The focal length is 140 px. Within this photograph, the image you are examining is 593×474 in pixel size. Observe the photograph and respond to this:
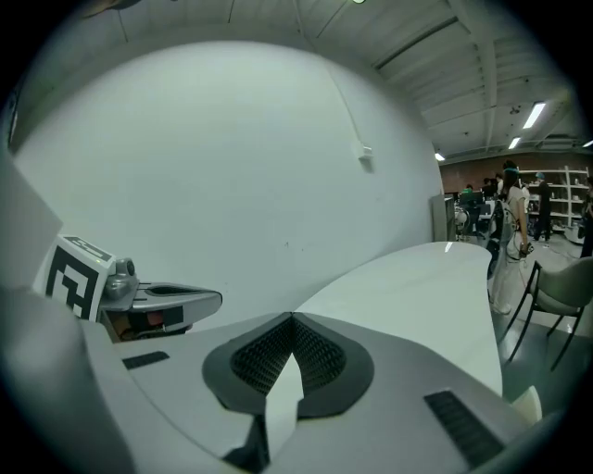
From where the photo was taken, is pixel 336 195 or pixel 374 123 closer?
pixel 336 195

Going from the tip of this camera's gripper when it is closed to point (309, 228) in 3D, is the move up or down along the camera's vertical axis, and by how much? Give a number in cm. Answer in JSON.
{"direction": "up", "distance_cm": 11.1}

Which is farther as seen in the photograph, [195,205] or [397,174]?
[397,174]

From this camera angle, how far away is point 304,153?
0.509m

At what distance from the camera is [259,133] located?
0.435 metres

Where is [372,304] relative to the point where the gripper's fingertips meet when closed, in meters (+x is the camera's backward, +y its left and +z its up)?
(-0.273, -0.247, -0.135)

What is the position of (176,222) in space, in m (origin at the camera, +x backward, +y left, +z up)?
(-0.361, 0.367, 0.064)

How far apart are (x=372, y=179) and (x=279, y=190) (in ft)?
1.797

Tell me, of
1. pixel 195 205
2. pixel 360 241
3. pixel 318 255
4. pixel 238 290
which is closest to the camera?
pixel 195 205

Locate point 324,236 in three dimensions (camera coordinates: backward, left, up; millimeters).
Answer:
(-570, -127, 27)

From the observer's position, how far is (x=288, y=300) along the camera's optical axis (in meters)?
0.522

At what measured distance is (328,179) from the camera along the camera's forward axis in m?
0.560

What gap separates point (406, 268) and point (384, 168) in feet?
1.988

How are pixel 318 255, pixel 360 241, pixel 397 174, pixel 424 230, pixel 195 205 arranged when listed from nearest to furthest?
1. pixel 195 205
2. pixel 318 255
3. pixel 360 241
4. pixel 397 174
5. pixel 424 230

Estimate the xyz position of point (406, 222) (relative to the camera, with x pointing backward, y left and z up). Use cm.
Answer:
(-84.2, -80.4, 14.6)

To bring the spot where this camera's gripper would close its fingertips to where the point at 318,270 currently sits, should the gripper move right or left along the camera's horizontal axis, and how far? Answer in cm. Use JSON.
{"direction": "right", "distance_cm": 10.7}

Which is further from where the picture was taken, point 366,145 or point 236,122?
point 366,145

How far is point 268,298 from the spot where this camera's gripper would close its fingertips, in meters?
0.421

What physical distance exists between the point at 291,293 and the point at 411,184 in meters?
1.200

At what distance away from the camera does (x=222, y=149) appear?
394 mm

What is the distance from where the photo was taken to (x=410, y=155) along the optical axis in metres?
0.868

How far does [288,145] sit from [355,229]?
1.542 ft

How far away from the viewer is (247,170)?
435 millimetres

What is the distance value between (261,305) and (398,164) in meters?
1.214

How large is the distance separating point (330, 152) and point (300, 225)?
1.218 feet

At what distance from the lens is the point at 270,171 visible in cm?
46.4

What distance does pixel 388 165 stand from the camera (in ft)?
2.410
